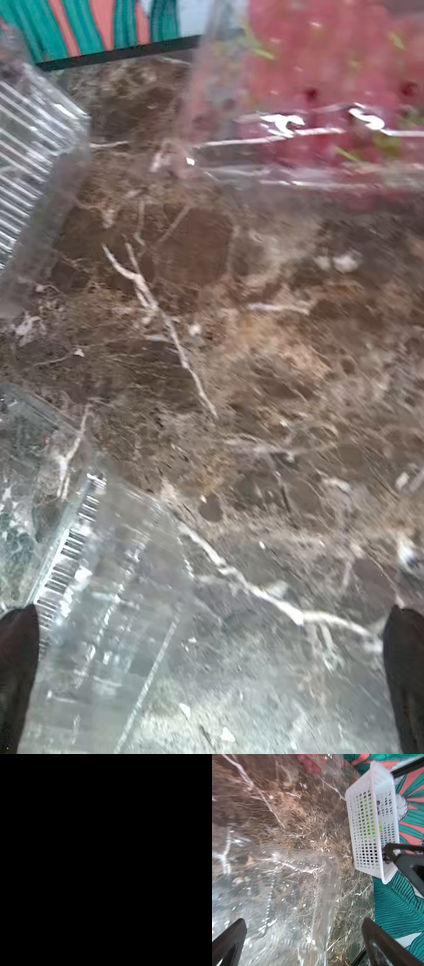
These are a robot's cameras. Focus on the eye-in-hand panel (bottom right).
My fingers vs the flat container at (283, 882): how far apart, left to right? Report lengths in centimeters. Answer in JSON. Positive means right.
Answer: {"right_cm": -4.1}
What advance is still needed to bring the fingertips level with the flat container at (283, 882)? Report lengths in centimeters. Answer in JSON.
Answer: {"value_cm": 13.7}
